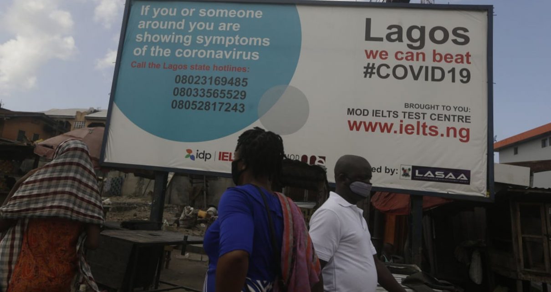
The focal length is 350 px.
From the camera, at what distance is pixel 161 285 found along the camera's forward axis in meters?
5.55

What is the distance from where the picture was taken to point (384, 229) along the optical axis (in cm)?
950

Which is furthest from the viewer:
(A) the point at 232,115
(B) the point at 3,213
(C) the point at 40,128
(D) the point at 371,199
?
(C) the point at 40,128

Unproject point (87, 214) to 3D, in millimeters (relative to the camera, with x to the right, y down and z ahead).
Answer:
(-1213, 444, 2225)

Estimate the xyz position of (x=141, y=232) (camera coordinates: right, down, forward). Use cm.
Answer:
(-164, 106, 421)

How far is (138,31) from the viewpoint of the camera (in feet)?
19.0

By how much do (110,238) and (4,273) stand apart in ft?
5.36

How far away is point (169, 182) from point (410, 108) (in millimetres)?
16326

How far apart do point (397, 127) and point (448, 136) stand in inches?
27.4

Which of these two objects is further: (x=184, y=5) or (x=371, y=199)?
(x=371, y=199)

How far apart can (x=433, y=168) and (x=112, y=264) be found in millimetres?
4153

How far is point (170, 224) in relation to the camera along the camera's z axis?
1309 centimetres

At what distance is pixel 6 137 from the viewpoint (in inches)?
981

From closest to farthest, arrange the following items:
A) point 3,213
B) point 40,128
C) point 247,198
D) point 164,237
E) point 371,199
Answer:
point 247,198, point 3,213, point 164,237, point 371,199, point 40,128

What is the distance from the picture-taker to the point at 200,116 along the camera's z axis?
528cm

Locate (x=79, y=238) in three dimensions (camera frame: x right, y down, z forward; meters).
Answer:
(-1.29, 0.61, 2.27)

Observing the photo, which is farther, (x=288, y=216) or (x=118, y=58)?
(x=118, y=58)

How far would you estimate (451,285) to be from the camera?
325 centimetres

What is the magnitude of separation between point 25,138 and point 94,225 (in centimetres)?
2838

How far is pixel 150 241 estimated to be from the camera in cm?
351

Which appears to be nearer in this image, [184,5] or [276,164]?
[276,164]

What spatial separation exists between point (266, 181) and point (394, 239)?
859cm

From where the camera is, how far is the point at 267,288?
137cm
